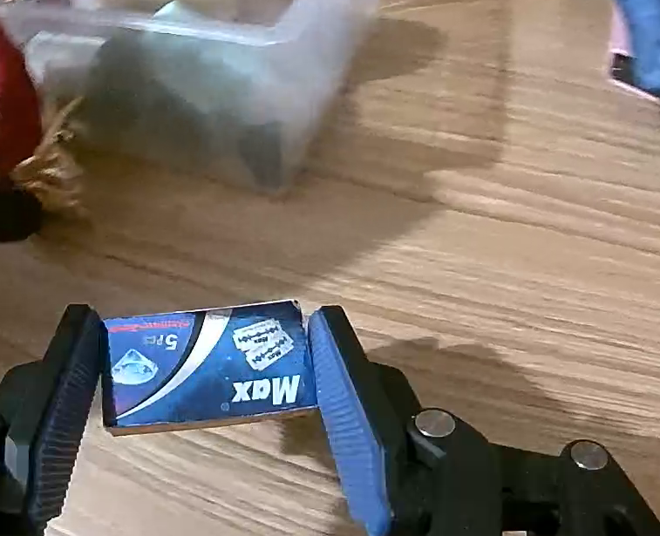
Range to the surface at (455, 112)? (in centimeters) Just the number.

22.7

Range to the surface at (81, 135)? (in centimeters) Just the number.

21.3

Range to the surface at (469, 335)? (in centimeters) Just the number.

16.7

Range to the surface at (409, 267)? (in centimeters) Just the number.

18.2

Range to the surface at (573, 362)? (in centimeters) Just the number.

16.0

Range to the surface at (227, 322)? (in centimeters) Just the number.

12.1

